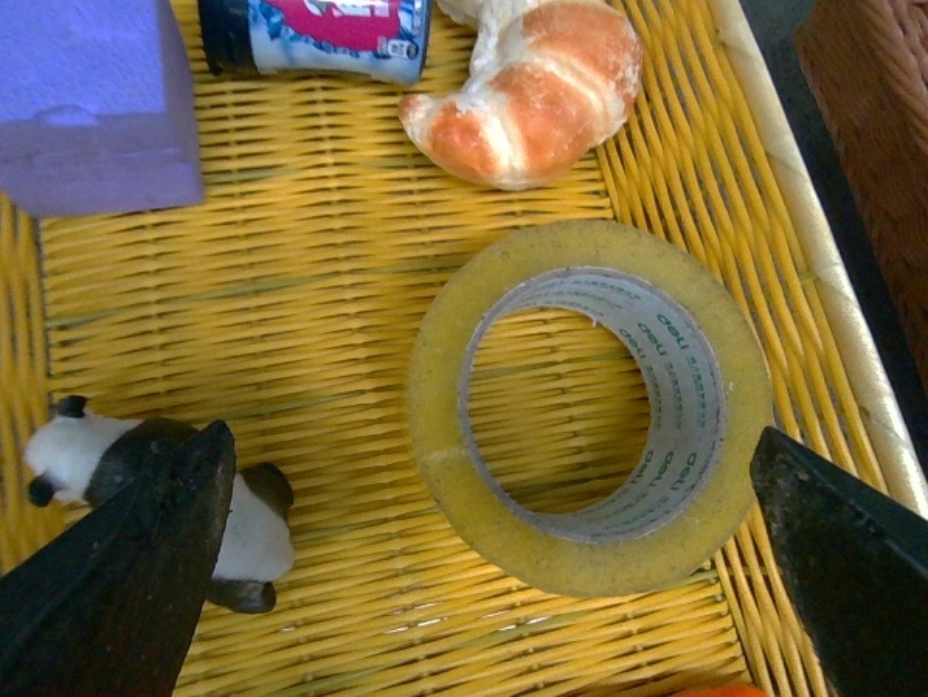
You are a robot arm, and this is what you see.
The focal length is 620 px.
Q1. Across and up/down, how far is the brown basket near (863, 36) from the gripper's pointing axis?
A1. 15.6 cm to the right; 4.8 cm up

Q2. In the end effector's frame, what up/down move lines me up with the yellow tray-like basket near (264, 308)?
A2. 3.8 cm down

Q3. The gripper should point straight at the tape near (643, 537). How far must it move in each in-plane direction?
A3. 5.0 cm to the right; 7.1 cm down

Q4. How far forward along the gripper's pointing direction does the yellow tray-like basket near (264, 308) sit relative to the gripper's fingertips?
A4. about 12.1 cm

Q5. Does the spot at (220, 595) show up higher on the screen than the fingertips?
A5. no

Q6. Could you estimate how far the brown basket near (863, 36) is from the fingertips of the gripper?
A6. about 24.4 cm

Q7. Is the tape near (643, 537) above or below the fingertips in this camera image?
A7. below

